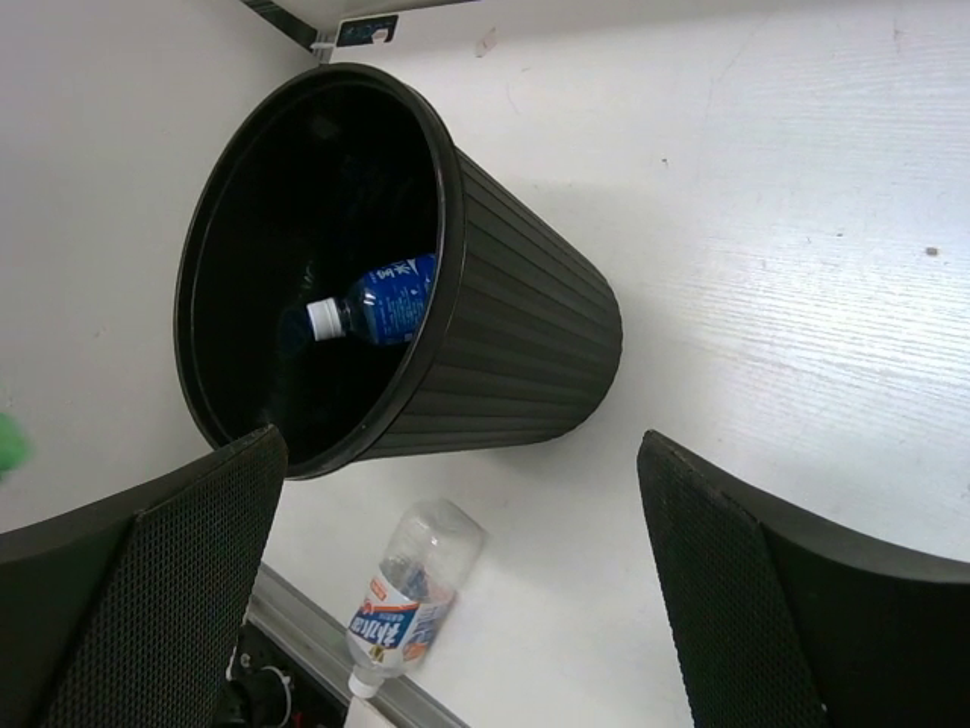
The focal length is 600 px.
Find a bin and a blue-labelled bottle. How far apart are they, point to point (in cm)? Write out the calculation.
Bin: pixel (344, 178), depth ≈ 43.3 cm
Blue-labelled bottle: pixel (382, 310), depth ≈ 43.9 cm
Offset across the image ≈ 10.0 cm
Depth offset = 43.9 - 43.3 = 0.6 cm
Distance = √(offset across the image² + depth offset²) = √(10.0² + 0.6²) = 10.0 cm
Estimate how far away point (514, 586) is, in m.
0.528
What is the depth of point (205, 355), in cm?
40.0
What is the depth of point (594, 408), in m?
0.502
